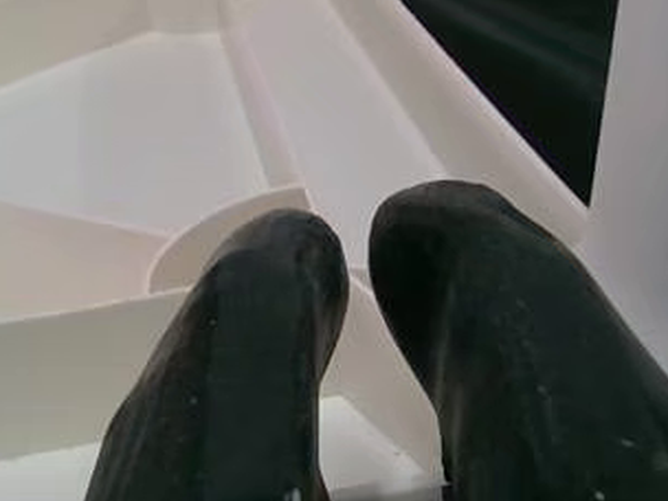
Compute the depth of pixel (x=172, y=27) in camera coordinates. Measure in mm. Seen from the camera, pixel (x=172, y=27) lies at a depth of 307 mm.
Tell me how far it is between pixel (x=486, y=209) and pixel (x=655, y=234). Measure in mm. Measured in 3D, the distance from pixel (x=486, y=209) to pixel (x=655, y=234) is 25 mm.
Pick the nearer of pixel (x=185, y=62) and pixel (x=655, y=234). Comparing pixel (x=185, y=62) with pixel (x=655, y=234), the nearer to the camera is pixel (x=655, y=234).
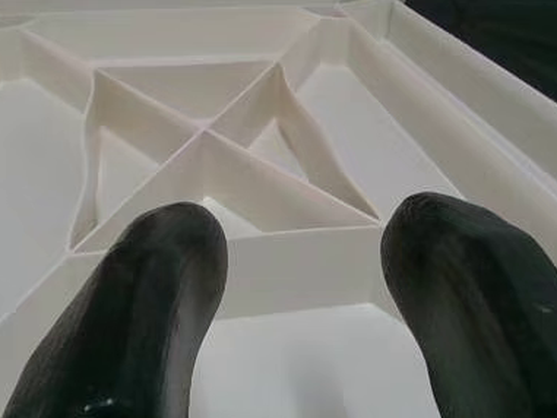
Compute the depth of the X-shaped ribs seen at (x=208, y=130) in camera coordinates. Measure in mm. Seen from the camera, the X-shaped ribs seen at (x=208, y=130) lies at a depth of 234 mm.
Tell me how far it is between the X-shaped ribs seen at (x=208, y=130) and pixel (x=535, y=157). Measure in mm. Measured in 3D, the distance from the X-shaped ribs seen at (x=208, y=130) to pixel (x=535, y=157) is 151 mm.
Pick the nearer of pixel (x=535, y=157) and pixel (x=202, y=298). Comparing pixel (x=535, y=157) with pixel (x=202, y=298), the nearer to the camera is pixel (x=202, y=298).
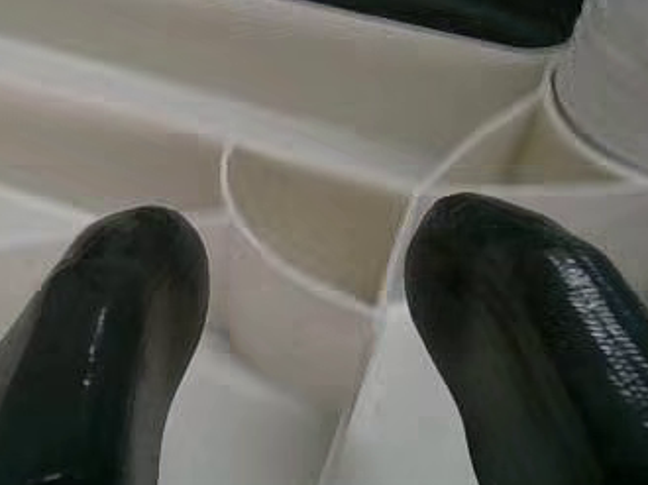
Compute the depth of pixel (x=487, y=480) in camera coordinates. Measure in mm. Seen from the camera, pixel (x=487, y=480) lies at a depth of 82 mm.
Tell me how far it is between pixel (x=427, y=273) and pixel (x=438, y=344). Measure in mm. Measured in 3D, the distance from pixel (x=427, y=273) to pixel (x=438, y=344) is 8 mm.
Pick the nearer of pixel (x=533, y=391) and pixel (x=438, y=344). Comparing pixel (x=533, y=391) with pixel (x=438, y=344), the nearer to the camera is pixel (x=533, y=391).
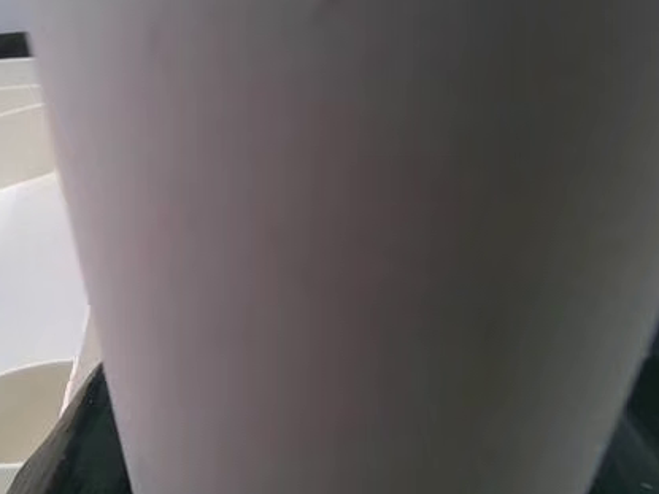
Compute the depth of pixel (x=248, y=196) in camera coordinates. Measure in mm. Seen from the camera, pixel (x=248, y=196) lies at a depth of 44 mm.
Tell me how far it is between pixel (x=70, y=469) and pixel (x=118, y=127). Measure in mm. Measured in 3D, the distance from pixel (x=70, y=469) to pixel (x=118, y=127) is 34 mm.
